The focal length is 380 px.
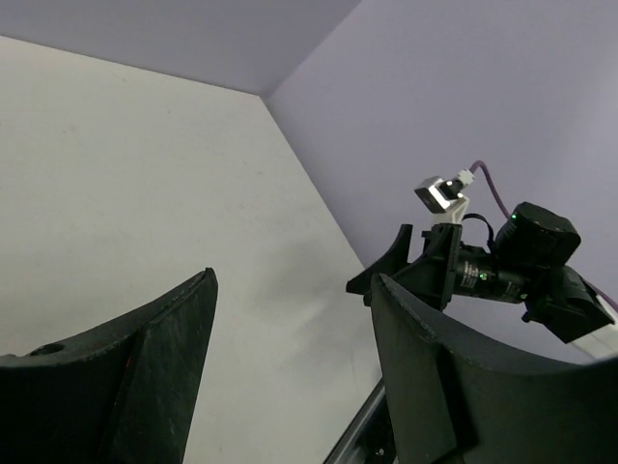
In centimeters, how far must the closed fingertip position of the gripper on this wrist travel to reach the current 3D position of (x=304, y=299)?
52.9

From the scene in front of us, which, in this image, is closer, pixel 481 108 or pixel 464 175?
pixel 464 175

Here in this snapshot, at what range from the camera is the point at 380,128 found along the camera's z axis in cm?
86.3

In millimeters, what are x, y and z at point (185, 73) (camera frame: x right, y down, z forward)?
(-239, -315, 738)

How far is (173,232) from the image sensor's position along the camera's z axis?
1.736 ft

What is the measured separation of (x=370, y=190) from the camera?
2.964 ft

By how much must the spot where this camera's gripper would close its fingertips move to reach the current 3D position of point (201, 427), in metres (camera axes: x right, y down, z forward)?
(-0.113, 0.198, 0.269)

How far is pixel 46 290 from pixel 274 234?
388mm

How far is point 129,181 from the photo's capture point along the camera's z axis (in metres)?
0.519

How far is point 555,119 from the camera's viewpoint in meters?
0.695

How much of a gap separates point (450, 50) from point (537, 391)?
33.79 inches

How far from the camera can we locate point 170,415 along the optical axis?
0.102 meters

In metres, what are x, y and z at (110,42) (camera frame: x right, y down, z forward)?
(-0.306, -0.299, 0.581)

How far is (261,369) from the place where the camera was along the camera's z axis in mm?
520

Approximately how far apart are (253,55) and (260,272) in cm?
48.1

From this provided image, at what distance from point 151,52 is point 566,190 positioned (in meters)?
0.793

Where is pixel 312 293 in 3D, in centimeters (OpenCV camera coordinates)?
(0.9, 10.8, 69.5)

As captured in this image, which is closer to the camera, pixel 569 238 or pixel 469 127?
pixel 569 238

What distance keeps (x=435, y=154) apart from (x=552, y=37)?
0.284m

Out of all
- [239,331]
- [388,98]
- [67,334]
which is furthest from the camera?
[388,98]

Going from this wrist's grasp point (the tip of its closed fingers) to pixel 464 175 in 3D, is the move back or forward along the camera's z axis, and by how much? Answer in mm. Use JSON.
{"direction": "forward", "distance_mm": 290}

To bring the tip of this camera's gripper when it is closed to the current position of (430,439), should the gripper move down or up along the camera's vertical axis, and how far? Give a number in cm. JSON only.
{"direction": "down", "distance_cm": 2.6}

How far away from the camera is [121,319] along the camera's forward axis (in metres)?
0.096

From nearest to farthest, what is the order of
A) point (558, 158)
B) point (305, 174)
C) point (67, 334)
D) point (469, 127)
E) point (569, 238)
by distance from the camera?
1. point (67, 334)
2. point (569, 238)
3. point (558, 158)
4. point (469, 127)
5. point (305, 174)

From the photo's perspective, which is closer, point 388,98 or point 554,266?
point 554,266

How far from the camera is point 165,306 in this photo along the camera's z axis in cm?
10.5

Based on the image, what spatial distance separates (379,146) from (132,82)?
523 mm
